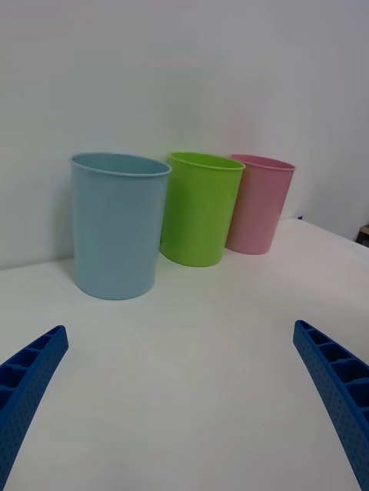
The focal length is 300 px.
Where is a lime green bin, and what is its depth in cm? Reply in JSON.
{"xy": [200, 202], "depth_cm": 60.5}
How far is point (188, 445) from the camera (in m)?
0.304
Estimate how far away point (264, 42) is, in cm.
69.2
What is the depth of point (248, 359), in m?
0.426
